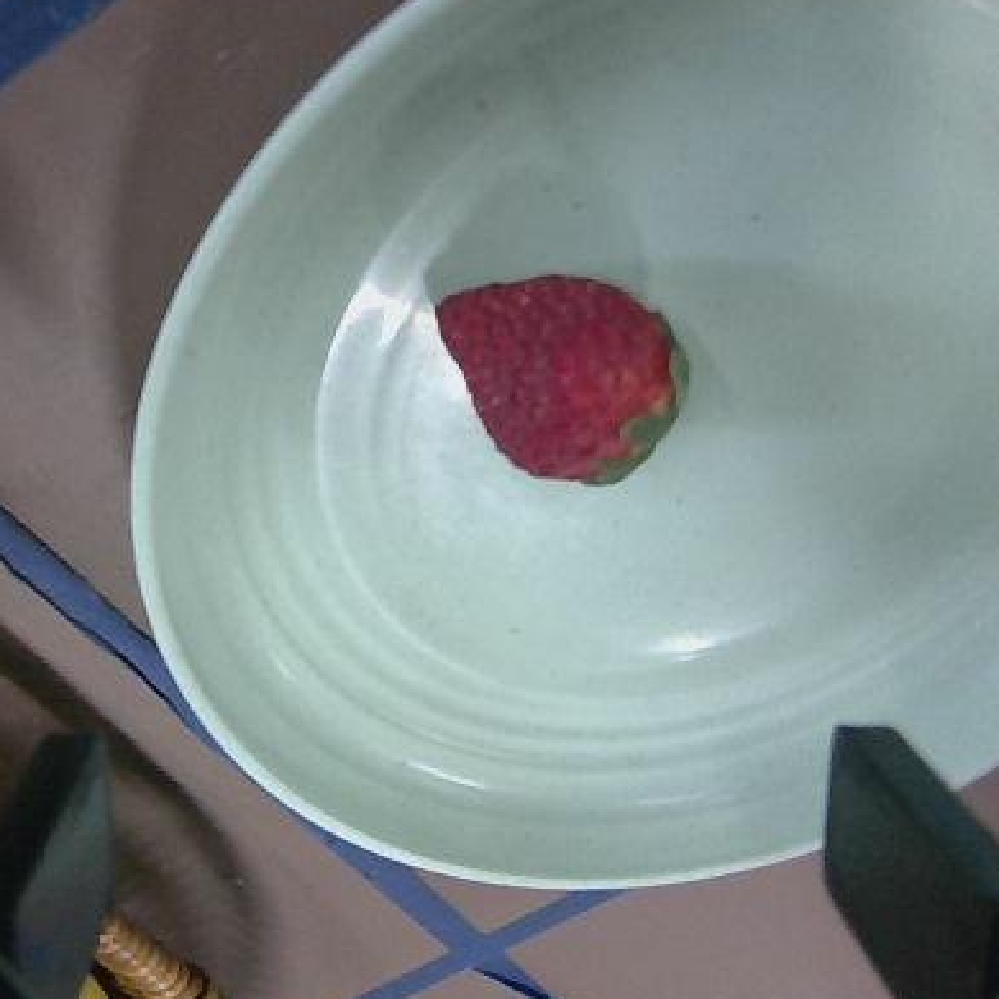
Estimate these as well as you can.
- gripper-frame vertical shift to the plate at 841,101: 8.5 centimetres up
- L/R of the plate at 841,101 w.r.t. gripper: Right
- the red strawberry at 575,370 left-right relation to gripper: Right
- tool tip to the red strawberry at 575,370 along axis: 3.8 centimetres
